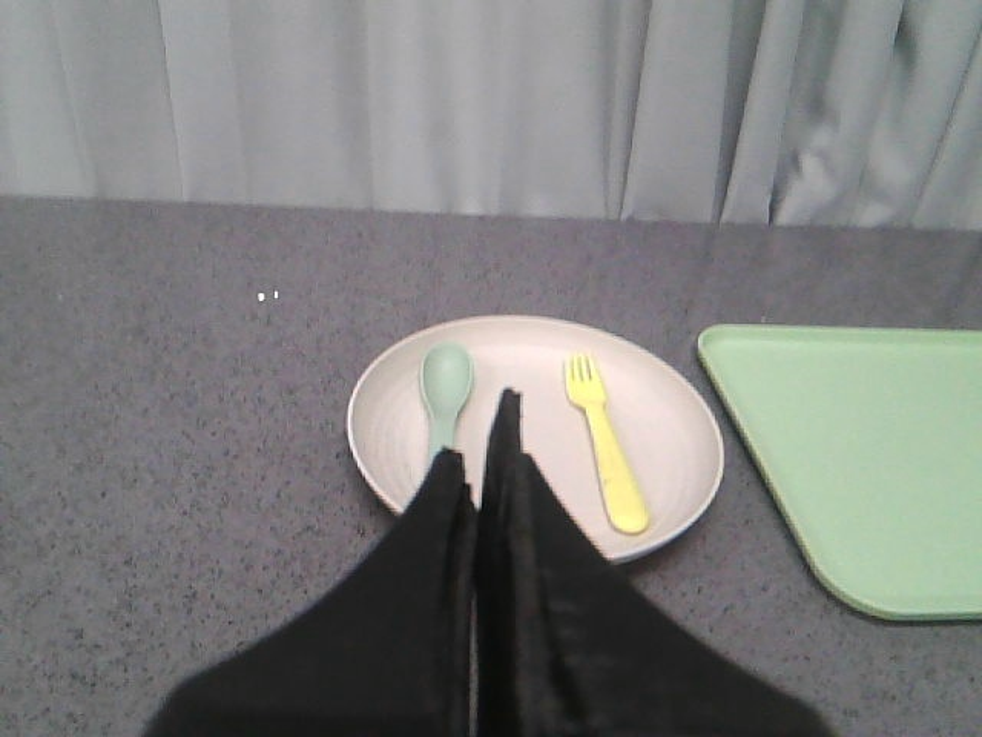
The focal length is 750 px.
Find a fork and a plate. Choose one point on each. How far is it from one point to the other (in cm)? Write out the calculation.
Fork: pixel (625, 507), depth ≈ 42.4 cm
Plate: pixel (666, 426), depth ≈ 48.8 cm
Difference across the image ≈ 5.4 cm
Depth difference = 48.8 - 42.4 = 6.4 cm
Straight-line distance = √(difference across the image² + depth difference²) = √(5.4² + 6.4²) = 8.4 cm
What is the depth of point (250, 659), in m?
0.063
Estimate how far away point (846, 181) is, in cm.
79.3
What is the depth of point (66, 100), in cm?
68.1
